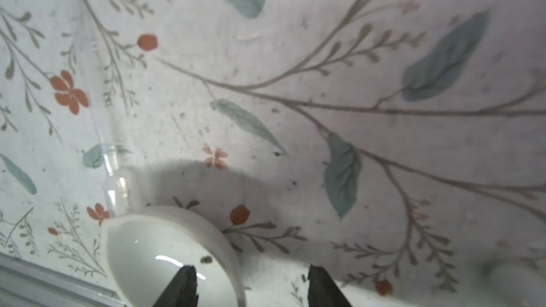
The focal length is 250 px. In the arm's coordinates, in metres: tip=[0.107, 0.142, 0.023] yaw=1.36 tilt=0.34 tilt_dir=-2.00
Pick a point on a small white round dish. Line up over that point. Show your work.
Small white round dish: at (162, 238)
Where the gripper would land: (249, 280)
Gap right in the image ≈ -0.041 m
Gap up in the image ≈ 0.002 m
Image right, in the arm's axes = (cos(yaw), sin(yaw)) = (cos(1.36), sin(1.36)) = (0.209, 0.978)
Image up, in the arm's axes = (-sin(yaw), cos(yaw)) = (-0.978, 0.209)
Move = gap right × image right + gap up × image up = -0.041 × (0.209, 0.978) + 0.002 × (-0.978, 0.209) = (-0.011, -0.040) m
Goal = tip + move = (0.107, 0.142) + (-0.011, -0.040) = (0.096, 0.102) m
Length of the move = √((-0.011)² + (-0.040)²) = 0.041 m
Lined up before moving (within 0.02 m)? 0.041 ≥ 0.02, so no
